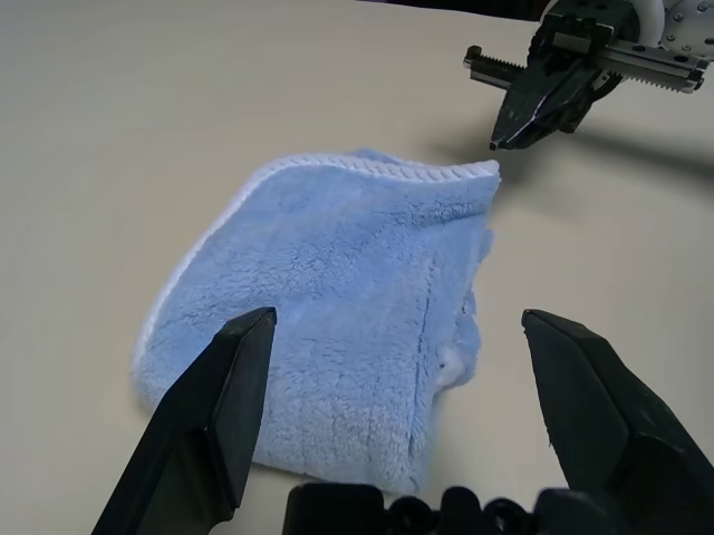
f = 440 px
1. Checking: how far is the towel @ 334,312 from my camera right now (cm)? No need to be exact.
About 19 centimeters.
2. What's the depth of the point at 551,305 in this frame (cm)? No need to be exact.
About 23 centimeters.
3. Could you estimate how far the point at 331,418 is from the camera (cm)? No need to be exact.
About 16 centimeters.
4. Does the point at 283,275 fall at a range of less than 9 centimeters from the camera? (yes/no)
No.
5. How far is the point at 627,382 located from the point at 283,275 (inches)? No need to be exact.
About 6 inches.
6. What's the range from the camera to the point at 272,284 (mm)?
About 203 millimeters.
